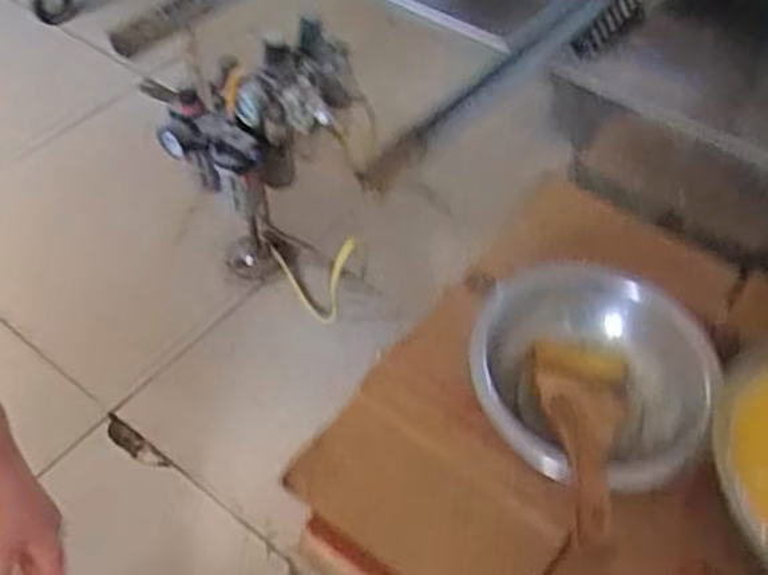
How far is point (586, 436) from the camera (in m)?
0.550
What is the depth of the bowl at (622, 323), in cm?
60.7
